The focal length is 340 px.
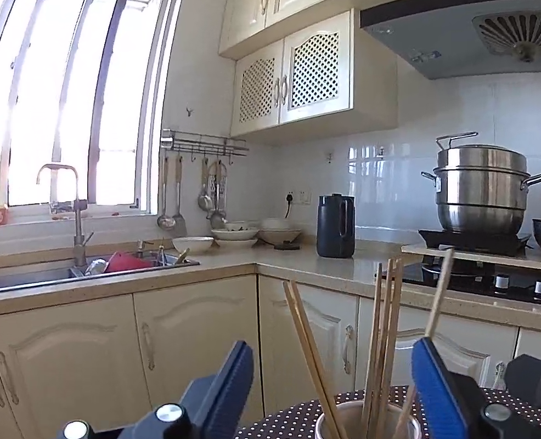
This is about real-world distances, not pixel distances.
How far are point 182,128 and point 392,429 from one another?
1486 mm

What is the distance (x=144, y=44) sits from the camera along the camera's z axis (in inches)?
55.99

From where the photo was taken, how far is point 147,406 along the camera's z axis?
80.6cm

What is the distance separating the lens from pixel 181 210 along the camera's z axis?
149.9 centimetres

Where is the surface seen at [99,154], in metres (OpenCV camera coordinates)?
(-0.756, -0.299, 1.327)

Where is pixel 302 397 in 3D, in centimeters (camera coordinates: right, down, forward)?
(8.5, 55.8, 95.7)

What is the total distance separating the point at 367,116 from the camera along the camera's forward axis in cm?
118.2

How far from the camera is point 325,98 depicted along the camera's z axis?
1.191 m

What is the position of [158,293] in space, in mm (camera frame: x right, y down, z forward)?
(-304, 188, 859)

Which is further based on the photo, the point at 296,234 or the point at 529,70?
the point at 296,234

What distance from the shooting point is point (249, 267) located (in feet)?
3.476

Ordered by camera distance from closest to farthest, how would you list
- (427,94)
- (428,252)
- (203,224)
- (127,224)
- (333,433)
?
1. (333,433)
2. (428,252)
3. (427,94)
4. (127,224)
5. (203,224)

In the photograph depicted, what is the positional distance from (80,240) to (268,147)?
1068mm

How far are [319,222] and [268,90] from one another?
67.2cm

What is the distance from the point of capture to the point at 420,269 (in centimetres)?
87.5

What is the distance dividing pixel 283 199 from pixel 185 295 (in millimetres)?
1007

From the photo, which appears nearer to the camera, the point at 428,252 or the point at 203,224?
the point at 428,252

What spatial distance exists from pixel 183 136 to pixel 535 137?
142.5cm

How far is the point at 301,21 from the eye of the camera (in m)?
1.227

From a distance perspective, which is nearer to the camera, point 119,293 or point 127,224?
point 119,293

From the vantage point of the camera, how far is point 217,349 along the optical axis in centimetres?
97.4

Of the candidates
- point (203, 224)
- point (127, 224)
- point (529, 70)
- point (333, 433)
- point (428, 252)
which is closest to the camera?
point (333, 433)

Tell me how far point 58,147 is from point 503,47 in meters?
1.672
